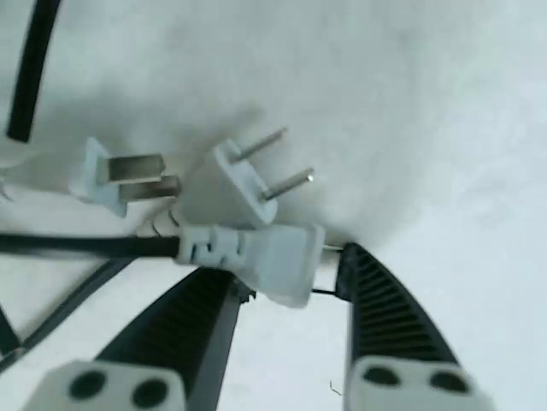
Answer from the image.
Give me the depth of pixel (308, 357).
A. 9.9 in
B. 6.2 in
B
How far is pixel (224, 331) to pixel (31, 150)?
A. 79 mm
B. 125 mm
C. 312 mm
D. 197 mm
A
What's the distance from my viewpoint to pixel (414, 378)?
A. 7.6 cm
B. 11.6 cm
A
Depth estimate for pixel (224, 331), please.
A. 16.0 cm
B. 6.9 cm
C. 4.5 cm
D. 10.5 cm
D
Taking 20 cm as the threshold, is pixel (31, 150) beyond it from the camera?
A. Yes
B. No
B
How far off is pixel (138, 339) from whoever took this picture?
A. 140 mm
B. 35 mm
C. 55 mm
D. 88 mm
D
